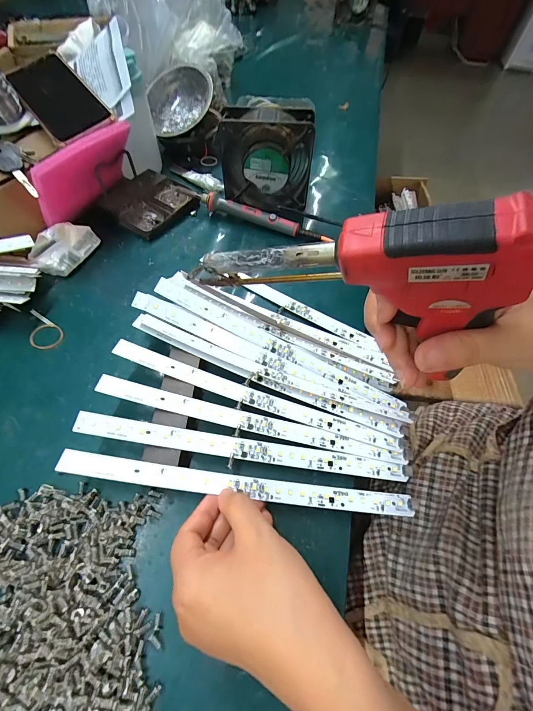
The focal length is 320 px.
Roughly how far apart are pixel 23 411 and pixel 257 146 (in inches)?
15.92

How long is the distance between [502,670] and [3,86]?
730 mm

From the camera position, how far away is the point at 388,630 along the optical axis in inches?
11.79

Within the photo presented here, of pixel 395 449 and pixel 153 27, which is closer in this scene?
pixel 395 449

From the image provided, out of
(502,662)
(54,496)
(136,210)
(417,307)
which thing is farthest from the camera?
(136,210)

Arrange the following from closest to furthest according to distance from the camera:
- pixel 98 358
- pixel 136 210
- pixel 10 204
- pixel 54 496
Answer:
pixel 54 496 < pixel 98 358 < pixel 10 204 < pixel 136 210

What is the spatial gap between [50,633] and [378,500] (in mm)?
249

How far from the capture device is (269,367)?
32.7 centimetres

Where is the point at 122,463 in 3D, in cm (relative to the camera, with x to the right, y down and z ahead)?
(-11.6, 8.7, 25.9)

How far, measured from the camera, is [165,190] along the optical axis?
49.2cm

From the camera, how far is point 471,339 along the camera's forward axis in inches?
6.99

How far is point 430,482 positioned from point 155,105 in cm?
69.9

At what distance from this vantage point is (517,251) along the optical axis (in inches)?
5.15

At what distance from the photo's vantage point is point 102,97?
1.351 ft

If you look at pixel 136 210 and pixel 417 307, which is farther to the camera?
pixel 136 210

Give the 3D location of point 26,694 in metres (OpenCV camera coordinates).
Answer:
(-0.146, 0.207, 0.196)

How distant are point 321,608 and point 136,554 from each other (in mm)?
149

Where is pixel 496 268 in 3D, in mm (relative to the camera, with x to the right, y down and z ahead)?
(101, -38, 141)

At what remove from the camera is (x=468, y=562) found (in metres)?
0.25

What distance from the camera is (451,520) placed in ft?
0.89

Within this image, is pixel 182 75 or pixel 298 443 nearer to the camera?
pixel 298 443

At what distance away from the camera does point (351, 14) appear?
3.380 ft

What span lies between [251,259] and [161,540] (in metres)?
0.23
